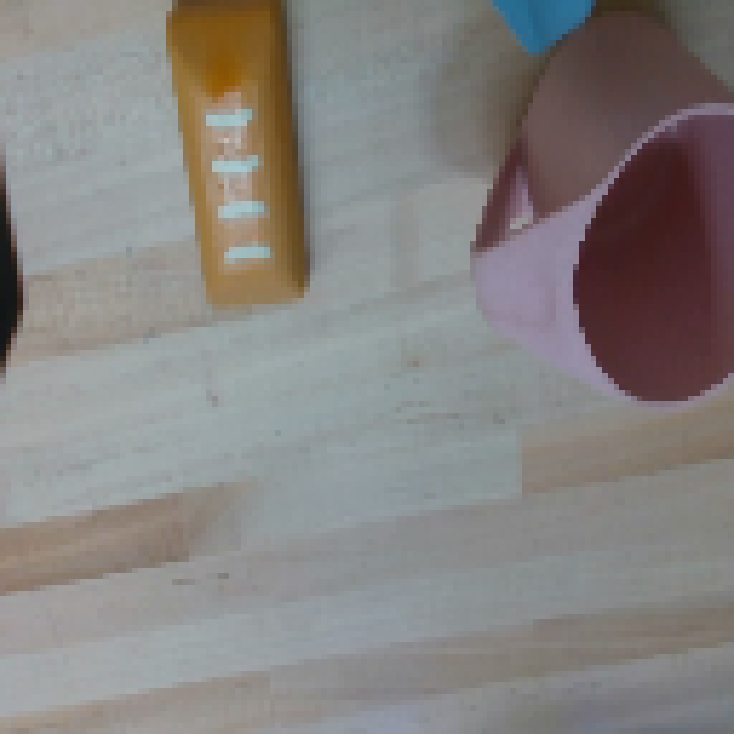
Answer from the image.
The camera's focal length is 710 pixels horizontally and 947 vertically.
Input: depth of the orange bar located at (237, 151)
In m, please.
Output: 0.286 meters.
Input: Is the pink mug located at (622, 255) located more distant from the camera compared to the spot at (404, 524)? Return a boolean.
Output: False
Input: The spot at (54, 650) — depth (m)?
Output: 0.422 meters.
